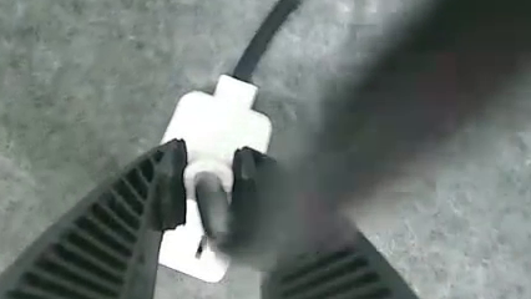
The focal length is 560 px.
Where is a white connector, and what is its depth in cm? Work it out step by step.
Pixel: (216, 125)
Edge pixels: (173, 268), (236, 79)
Apparent span = sqrt((236 - 173)^2 + (268 - 79)^2) = 199 px
True span: about 5.7 cm
Distance = focal length * true span / apparent span = 560 * 5.7 / 199 = 16.0 cm
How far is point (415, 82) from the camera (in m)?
0.170
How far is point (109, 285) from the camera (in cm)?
8.6
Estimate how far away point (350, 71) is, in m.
0.172
